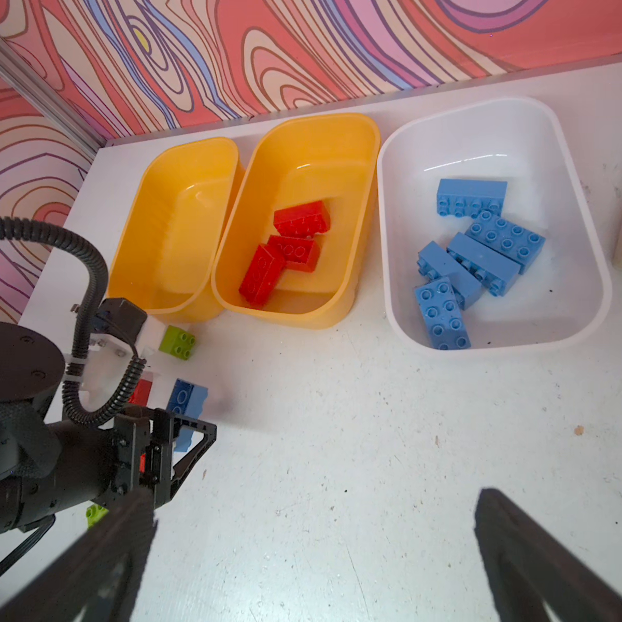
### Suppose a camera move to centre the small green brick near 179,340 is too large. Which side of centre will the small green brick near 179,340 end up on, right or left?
Right.

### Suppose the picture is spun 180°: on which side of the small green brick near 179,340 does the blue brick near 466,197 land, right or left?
Left.

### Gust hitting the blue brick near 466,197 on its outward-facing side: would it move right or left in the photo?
Left.

